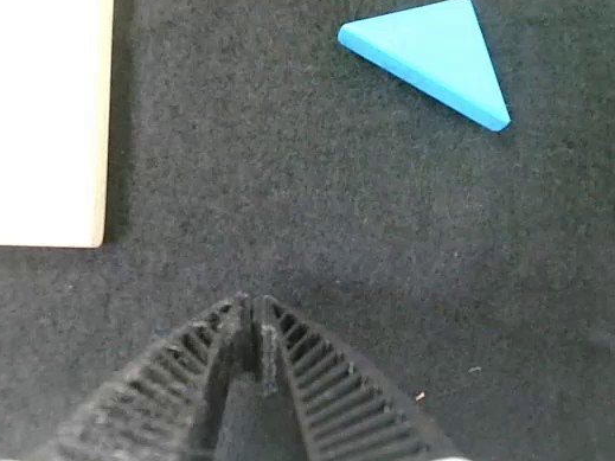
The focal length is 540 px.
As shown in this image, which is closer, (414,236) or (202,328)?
(202,328)

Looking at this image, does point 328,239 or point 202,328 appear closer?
point 202,328

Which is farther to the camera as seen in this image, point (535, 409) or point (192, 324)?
point (535, 409)

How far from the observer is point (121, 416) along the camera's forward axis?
0.087m

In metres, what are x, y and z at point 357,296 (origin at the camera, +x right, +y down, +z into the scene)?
(0.013, 0.017, 0.138)

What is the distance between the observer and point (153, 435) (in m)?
0.084

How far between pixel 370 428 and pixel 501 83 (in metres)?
0.102

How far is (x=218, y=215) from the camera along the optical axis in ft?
0.443

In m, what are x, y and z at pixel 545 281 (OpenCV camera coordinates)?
(0.062, 0.013, 0.143)

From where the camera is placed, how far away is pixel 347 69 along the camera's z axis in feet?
0.473

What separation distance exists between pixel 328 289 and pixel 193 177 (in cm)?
4.5

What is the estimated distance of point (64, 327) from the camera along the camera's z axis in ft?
0.440

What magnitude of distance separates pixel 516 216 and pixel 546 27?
0.052 meters

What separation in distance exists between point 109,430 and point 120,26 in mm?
102

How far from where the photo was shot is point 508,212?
0.470ft

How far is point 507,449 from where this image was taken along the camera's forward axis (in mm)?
139

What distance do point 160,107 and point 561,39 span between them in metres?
0.108

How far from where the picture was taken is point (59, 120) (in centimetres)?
13.5

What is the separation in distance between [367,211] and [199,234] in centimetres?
4.3

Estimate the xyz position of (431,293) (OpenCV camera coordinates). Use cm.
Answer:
(3.2, 1.6, 14.0)

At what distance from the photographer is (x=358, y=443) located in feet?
0.277
